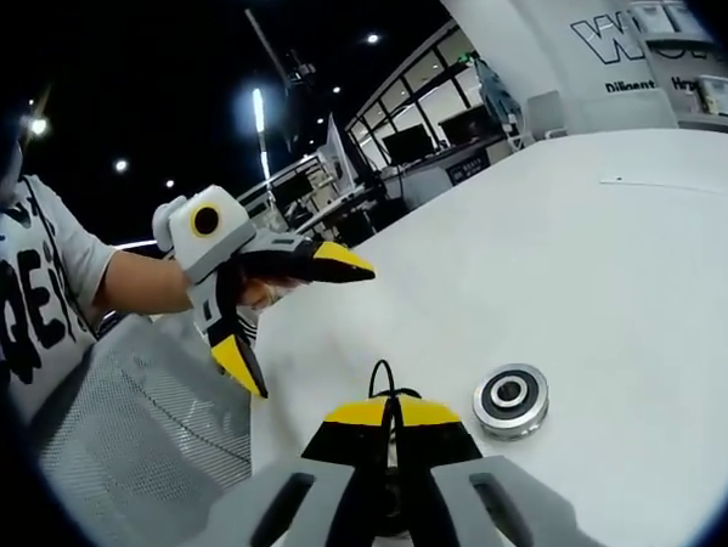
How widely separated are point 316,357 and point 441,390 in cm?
16.4

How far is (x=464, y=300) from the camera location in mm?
229

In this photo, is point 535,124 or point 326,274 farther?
point 535,124

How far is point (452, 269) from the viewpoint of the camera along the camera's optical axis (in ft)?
0.966

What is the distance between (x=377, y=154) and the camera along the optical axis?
15.557ft

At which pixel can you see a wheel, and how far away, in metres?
[511,399], 0.104 metres

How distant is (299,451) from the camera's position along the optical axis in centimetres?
16.4

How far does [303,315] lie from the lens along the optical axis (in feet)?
1.363

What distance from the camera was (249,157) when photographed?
13.135 feet

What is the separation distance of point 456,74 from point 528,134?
1673 millimetres

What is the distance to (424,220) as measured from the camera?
0.543m

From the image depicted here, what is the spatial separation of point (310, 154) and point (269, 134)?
1440mm

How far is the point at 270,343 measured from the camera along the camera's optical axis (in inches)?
15.14

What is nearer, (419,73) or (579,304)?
(579,304)

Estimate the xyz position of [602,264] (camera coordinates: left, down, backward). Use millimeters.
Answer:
(-204, -9, -151)

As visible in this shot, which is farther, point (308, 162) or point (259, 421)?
point (308, 162)

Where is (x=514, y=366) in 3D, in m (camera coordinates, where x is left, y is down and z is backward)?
(-0.083, 0.052, -0.120)

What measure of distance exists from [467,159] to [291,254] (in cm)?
205.9
